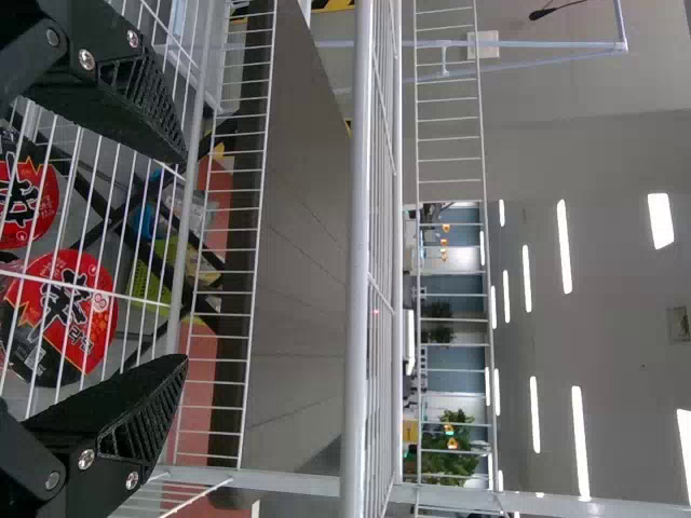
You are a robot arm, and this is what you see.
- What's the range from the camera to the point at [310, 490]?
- 44.0 centimetres
